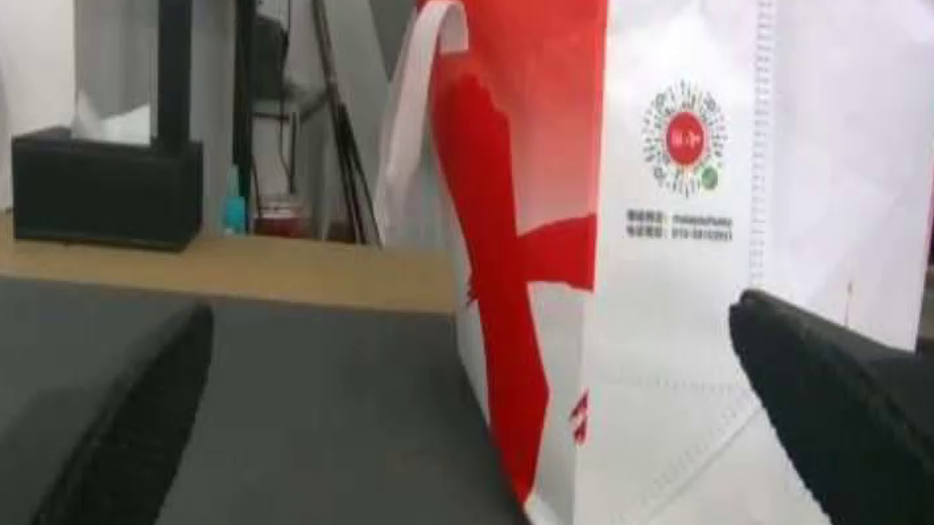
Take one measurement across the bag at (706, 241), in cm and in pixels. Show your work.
Real span ≈ 30.2 cm
Endpoints: (378, 203), (926, 267)
Apparent span = √((926 - 378)² + (267 - 203)²) = 552 px
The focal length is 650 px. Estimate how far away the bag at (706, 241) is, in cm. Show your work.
Distance from the camera = focal length · real span / apparent span = 650 · 30.2 / 552 = 35.6 cm
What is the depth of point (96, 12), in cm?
92.0
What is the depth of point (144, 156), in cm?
79.3
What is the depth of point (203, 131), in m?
1.27
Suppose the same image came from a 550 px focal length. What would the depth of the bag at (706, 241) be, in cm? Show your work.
Distance from the camera = focal length · real span / apparent span = 550 · 30.2 / 552 = 30.1 cm
